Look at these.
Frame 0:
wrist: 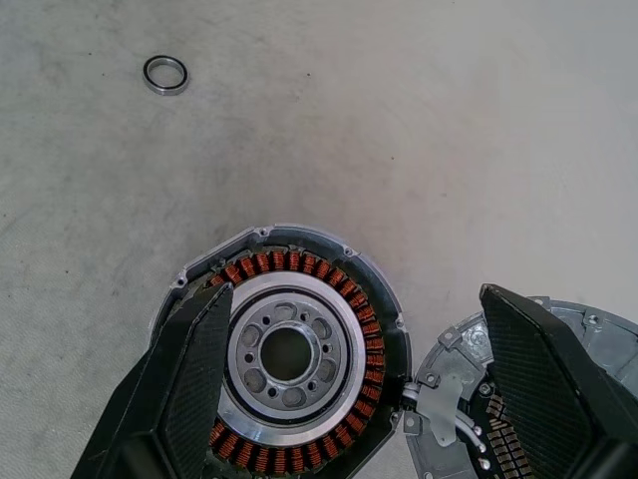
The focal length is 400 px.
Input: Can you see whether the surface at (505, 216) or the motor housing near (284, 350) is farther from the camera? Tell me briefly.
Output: The surface at (505, 216) is the farther one.
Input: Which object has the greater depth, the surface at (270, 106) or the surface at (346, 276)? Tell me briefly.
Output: I'd go with the surface at (270, 106).
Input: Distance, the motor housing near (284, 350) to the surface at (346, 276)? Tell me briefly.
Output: Looks like 1.2 inches.
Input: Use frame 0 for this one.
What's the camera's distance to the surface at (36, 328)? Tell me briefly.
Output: Estimated at 5.2 inches.
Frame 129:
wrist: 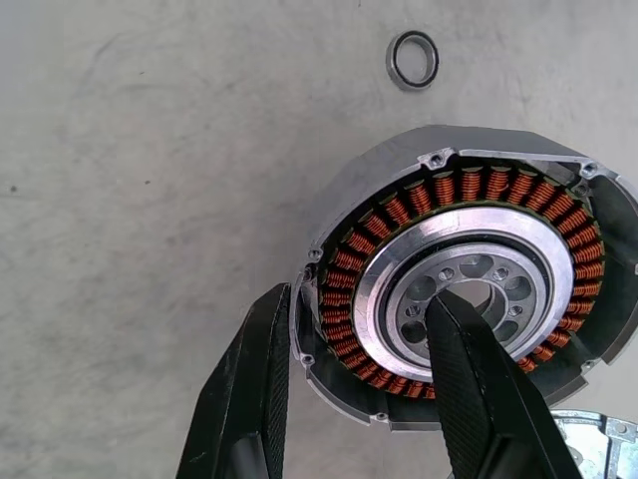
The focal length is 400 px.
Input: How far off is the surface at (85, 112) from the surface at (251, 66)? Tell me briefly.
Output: It's about 1.9 inches.
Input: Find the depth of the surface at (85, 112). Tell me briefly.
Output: Roughly 4.2 inches.
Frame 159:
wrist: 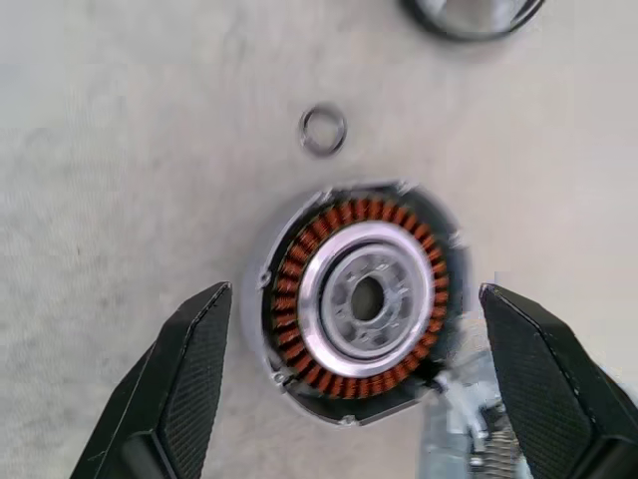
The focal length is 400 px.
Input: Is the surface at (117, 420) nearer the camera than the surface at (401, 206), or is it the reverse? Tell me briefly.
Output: Looks like the surface at (117, 420).
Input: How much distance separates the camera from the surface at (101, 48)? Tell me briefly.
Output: About 5.0 inches.
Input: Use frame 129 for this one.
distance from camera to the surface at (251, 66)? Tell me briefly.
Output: That's 4.7 inches.
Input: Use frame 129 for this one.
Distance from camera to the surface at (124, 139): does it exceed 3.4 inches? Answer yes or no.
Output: yes
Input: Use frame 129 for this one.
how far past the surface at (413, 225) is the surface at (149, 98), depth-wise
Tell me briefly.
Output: Roughly 0.9 inches.
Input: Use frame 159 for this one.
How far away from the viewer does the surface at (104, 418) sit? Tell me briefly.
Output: I'd estimate 2.5 inches.
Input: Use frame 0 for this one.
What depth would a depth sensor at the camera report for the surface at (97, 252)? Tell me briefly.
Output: Its depth is about 5.6 inches.
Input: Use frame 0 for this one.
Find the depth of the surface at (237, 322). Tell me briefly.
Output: I'd say 4.8 inches.
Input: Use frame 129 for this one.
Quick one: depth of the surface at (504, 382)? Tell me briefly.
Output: 2.6 inches from the camera.
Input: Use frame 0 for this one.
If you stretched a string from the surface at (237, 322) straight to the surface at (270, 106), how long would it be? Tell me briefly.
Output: Around 4.6 inches, point to point.
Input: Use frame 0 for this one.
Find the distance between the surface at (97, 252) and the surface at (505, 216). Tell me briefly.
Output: 7.6 inches or so.
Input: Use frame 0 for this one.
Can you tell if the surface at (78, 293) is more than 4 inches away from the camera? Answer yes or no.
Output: yes
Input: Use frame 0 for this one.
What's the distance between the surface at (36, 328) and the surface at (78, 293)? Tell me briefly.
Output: Straight line: 0.6 inches.
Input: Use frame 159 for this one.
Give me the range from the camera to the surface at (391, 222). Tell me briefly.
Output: About 5.8 inches.
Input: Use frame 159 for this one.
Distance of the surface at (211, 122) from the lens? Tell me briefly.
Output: 5.6 inches, roughly.
